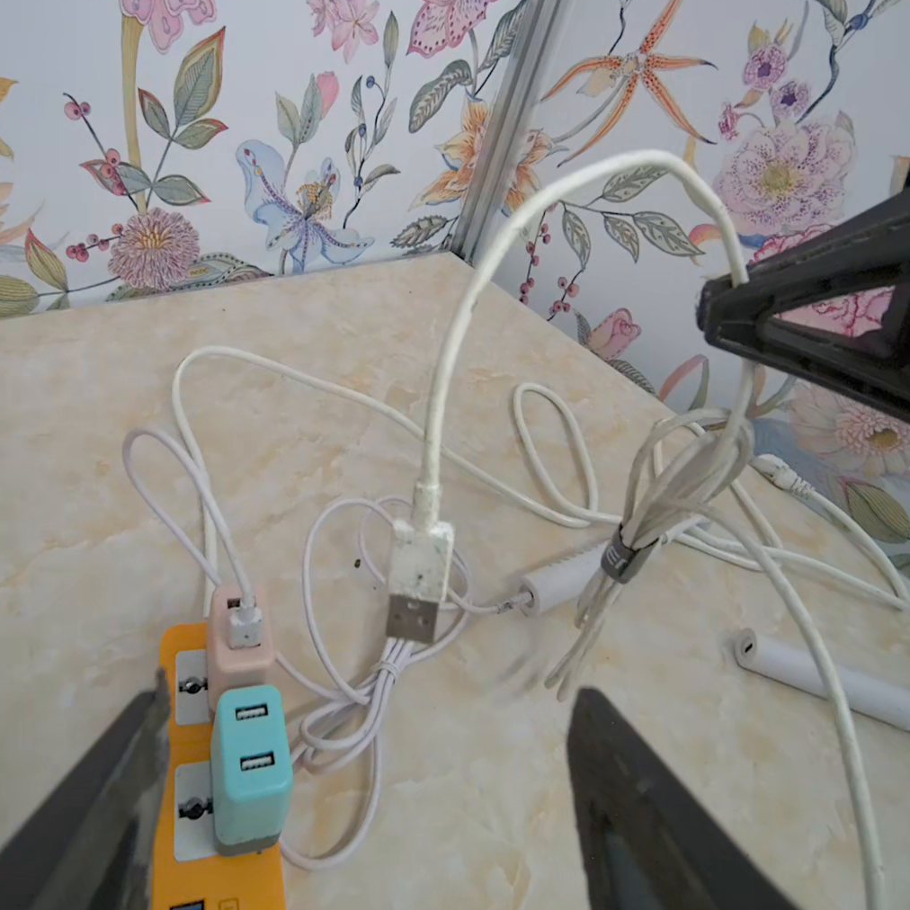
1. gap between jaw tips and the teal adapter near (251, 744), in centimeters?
approx. 15.8 centimeters
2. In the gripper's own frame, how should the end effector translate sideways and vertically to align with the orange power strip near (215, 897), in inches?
left: 2.3 inches and down: 6.9 inches
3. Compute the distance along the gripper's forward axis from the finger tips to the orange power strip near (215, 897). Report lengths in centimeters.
approx. 5.8 centimeters
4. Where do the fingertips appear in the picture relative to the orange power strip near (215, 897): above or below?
above
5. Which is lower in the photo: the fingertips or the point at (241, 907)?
the point at (241, 907)
